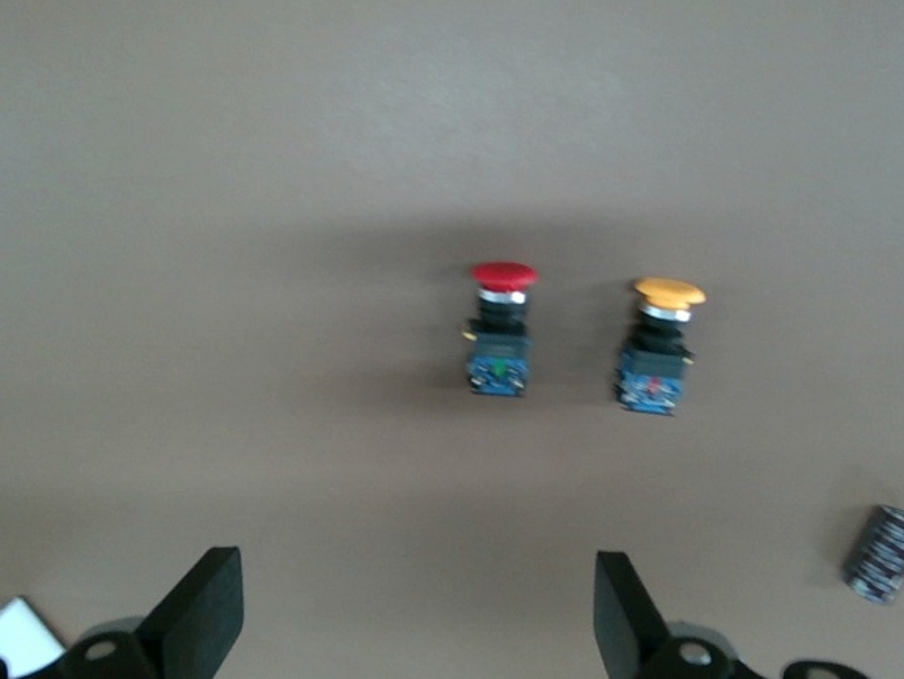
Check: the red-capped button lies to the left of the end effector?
no
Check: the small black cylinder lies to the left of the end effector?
no
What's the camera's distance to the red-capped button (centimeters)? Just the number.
36.2
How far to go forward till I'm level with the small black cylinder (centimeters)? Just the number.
23.1
